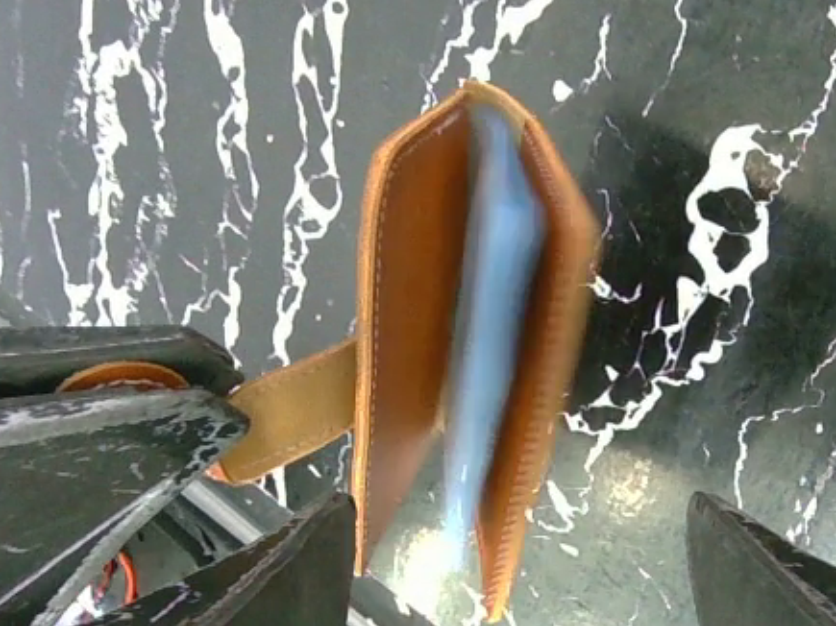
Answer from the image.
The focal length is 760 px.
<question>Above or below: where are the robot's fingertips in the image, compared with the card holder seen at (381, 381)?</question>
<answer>Below.</answer>
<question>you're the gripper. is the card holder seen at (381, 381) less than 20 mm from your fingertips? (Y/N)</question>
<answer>N.</answer>
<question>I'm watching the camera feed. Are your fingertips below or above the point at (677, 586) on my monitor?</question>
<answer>Above.</answer>
